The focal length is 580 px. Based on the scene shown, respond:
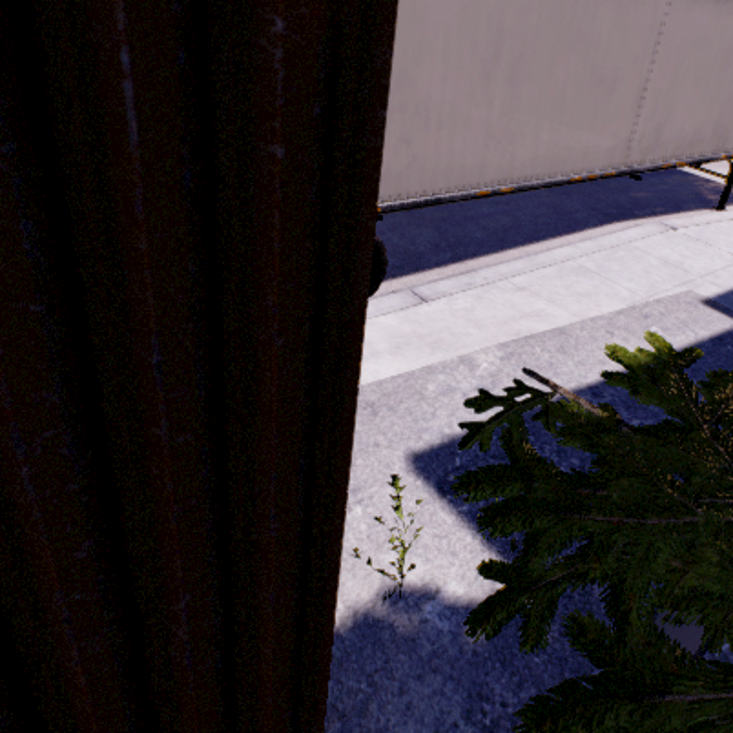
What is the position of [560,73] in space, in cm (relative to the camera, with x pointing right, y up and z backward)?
(245, 367, -692)

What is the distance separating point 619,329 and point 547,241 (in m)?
3.35

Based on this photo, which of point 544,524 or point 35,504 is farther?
point 544,524

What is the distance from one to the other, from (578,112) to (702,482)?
719cm

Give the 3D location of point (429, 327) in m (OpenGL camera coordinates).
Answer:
(0.66, 0.40, -5.83)

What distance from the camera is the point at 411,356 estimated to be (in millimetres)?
5336

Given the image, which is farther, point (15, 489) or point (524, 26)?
point (524, 26)

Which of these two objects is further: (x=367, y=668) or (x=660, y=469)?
(x=367, y=668)

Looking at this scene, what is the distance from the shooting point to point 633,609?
4.63 ft

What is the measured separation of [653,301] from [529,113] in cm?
281

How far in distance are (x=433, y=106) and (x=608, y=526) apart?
574cm

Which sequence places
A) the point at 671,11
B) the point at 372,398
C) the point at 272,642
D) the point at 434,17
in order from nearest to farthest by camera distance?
the point at 272,642 < the point at 372,398 < the point at 434,17 < the point at 671,11

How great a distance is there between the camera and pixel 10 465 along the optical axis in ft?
2.63

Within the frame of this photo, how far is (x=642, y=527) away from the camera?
5.01ft

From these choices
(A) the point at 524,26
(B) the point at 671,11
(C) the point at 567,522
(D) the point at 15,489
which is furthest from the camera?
(B) the point at 671,11

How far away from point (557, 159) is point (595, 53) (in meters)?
1.36

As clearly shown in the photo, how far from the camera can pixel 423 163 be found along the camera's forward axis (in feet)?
21.6

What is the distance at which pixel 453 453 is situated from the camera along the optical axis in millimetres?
4116

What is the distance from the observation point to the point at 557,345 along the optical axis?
5.54 m

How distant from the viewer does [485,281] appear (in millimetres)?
7105

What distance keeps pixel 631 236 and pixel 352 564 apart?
7309mm

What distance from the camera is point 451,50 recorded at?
6001mm

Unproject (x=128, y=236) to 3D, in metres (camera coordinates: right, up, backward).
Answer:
(-0.27, 0.15, -0.72)
